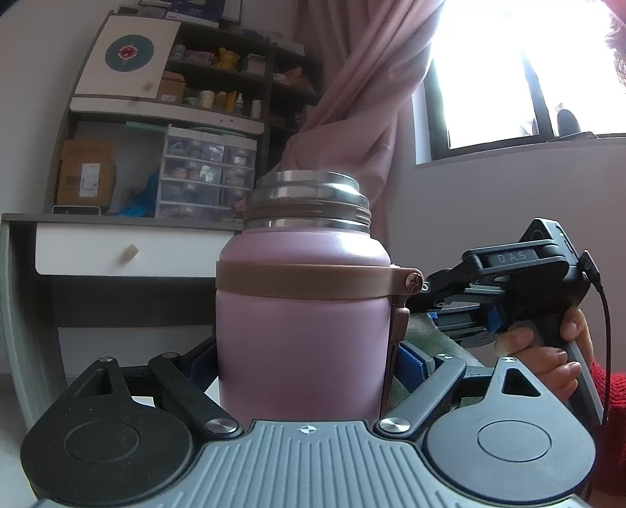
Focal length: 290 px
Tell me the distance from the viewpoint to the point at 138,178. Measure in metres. Roughly 1.083 metres
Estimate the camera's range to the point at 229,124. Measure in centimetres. Roughly 110.5 centimetres
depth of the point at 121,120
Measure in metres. Roughly 0.917 metres
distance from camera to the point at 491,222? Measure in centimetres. Roughly 70.9 centimetres
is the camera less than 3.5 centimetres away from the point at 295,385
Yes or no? No
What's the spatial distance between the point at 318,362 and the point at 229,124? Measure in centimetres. Roughly 126.5 centimetres
